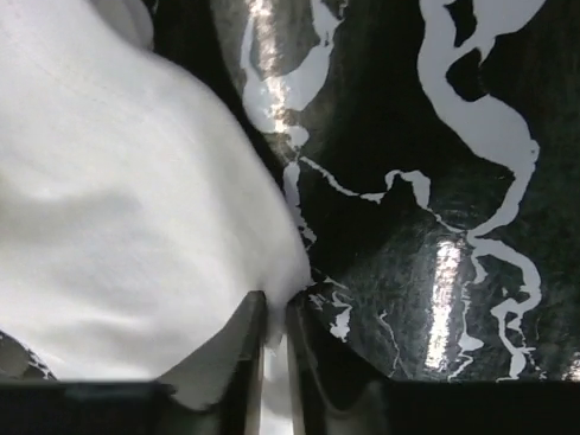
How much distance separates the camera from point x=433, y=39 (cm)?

9.1 centimetres

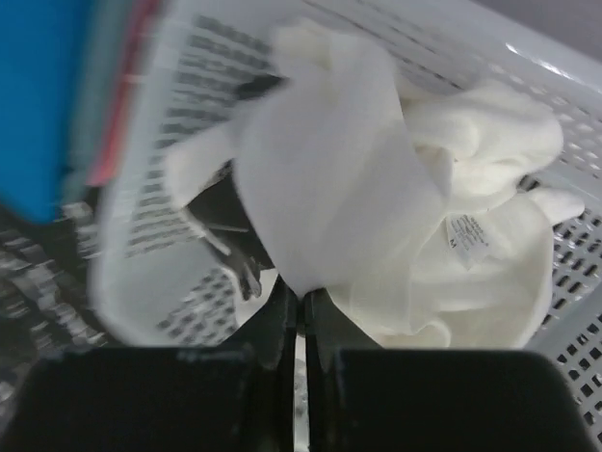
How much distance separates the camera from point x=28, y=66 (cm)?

26.0 centimetres

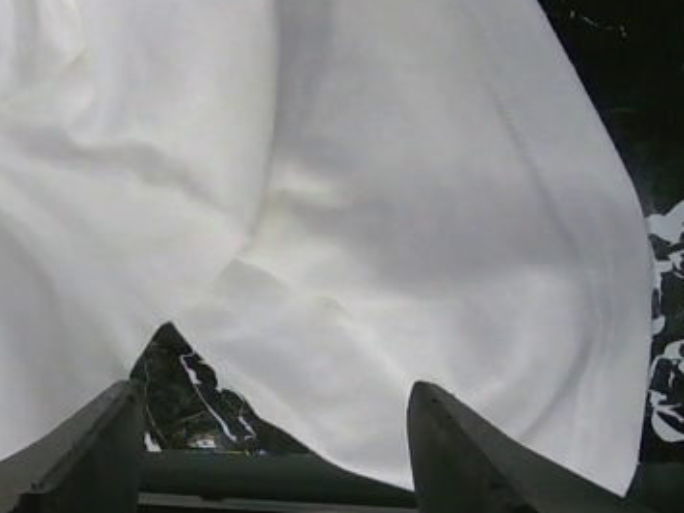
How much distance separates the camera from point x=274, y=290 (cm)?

25.3 centimetres

